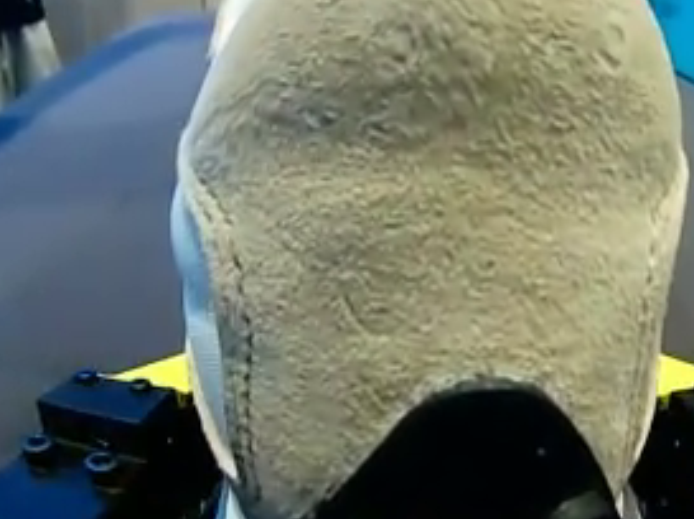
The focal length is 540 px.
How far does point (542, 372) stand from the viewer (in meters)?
0.054

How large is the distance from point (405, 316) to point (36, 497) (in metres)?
0.059

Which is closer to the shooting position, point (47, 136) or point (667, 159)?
point (667, 159)

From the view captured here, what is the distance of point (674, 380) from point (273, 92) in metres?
0.087

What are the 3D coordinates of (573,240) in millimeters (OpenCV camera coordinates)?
(23, -1, 51)

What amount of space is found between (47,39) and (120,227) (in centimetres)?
149.2

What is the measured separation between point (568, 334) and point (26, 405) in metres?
0.163

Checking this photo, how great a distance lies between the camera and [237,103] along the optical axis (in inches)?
2.08

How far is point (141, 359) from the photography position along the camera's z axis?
0.167 m

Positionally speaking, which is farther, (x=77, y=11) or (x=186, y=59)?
(x=77, y=11)

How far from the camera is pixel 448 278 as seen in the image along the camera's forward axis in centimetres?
5.3

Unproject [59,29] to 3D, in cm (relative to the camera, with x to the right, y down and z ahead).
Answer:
(-110.3, -77.8, 165.0)

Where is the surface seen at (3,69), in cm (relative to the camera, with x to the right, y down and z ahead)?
(-101.6, -47.4, 124.6)

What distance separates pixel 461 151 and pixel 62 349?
0.170 m

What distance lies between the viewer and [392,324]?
54 mm

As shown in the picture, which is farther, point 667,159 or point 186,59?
point 186,59

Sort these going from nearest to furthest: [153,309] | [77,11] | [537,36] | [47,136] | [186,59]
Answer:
[537,36]
[153,309]
[47,136]
[186,59]
[77,11]

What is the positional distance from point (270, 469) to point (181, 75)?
18.36 inches

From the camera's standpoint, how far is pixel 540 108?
0.152 feet

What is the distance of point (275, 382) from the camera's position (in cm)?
5.9

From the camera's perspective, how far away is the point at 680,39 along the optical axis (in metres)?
0.382

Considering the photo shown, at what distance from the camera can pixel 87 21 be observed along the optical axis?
66.34 inches

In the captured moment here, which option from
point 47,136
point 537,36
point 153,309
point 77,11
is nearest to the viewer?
point 537,36
